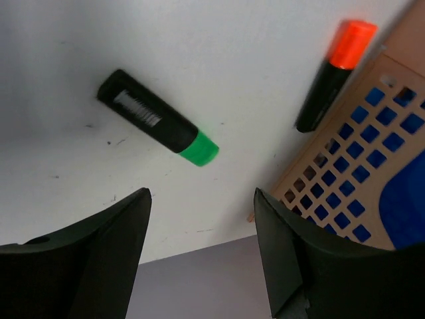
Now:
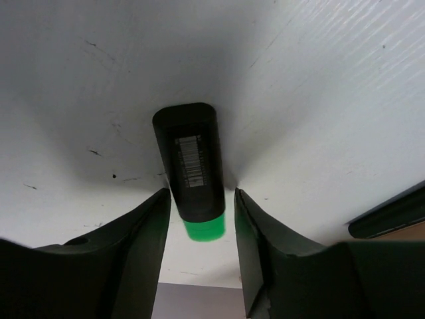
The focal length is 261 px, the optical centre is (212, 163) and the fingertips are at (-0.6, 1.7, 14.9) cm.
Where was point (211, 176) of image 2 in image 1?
[162, 109]
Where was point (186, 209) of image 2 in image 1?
[170, 142]
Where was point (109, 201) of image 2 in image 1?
[114, 170]
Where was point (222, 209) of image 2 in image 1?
[195, 127]
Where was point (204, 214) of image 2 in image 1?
[185, 139]
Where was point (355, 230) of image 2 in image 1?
[301, 126]
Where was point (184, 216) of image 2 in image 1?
[173, 149]
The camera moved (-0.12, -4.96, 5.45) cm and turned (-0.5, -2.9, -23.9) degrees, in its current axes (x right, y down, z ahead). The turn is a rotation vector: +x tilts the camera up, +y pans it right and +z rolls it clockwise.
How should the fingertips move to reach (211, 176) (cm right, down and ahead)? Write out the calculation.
Same point in image 1: (162, 109)
Lens distortion: small
With the camera's turn undone = (162, 109) rotated by (0.5, 2.9, 23.9) degrees = (202, 94)
Parallax in y = 94 − 176 = -82 px
Pixels from centre = 94 − 163 = -69 px
Depth = (focal length × move down − pixels from centre × move ahead) ÷ parallax = (261 × (-4.96) − (-69) × 5.45) ÷ (-82) = (-1294.56 − (-376.05)) ÷ (-82) = -918.51 ÷ (-82) = 11.2 cm
Right of the camera = (x − centre x) × depth ÷ focal length = (211 − 212) × 11.2 ÷ 261 = 0.0 cm
Down from the camera = (y − centre y) × depth ÷ focal length = (176 − 163) × 11.2 ÷ 261 = 0.6 cm
From the fingertips = (right, down, depth) − fingertips = (0.0, 0.6, 11.2) − (-0.6, 1.7, 14.9) = (0.6, -1.1, -3.7) cm
Would closing now pinch that exact spot? no
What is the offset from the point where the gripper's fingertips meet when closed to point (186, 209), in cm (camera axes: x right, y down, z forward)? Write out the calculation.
Same point in image 1: (170, 142)
Lens distortion: small
With the camera's turn undone = (170, 142) rotated by (0.5, 2.9, 23.9) degrees = (196, 127)
Parallax in y = 127 − 209 = -82 px
Pixels from centre = 127 − 163 = -36 px
Depth = (focal length × move down − pixels from centre × move ahead) ÷ parallax = (261 × (-4.96) − (-36) × 5.45) ÷ (-82) = (-1294.56 − (-196.2)) ÷ (-82) = -1098.36 ÷ (-82) = 13.4 cm
Right of the camera = (x − centre x) × depth ÷ focal length = (186 − 212) × 13.4 ÷ 261 = -1.3 cm
Down from the camera = (y − centre y) × depth ÷ focal length = (209 − 163) × 13.4 ÷ 261 = 2.4 cm
From the fingertips = (right, down, depth) − fingertips = (-1.3, 2.4, 13.4) − (-0.6, 1.7, 14.9) = (-0.7, 0.7, -1.5) cm
Would closing now pinch that exact spot? yes
